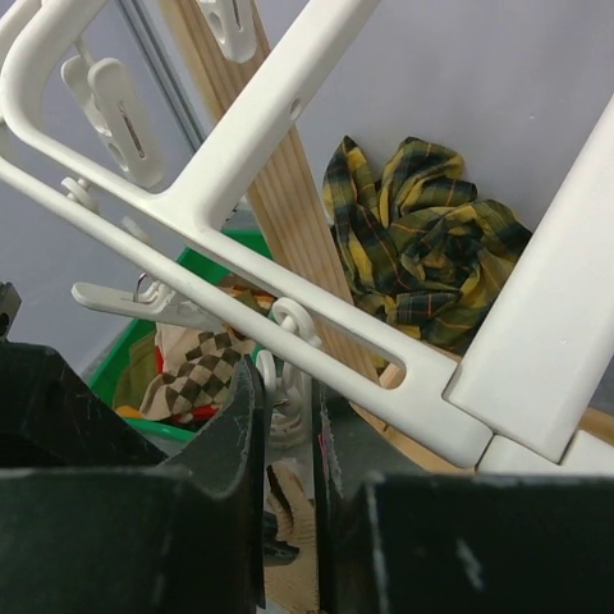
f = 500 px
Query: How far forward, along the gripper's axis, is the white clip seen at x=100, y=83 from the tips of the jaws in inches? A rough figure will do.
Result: 3 inches
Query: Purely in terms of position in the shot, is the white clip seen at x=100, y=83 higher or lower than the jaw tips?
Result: higher
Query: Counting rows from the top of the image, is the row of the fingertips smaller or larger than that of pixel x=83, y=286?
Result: larger
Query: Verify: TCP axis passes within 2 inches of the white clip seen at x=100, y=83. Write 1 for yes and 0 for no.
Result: 0
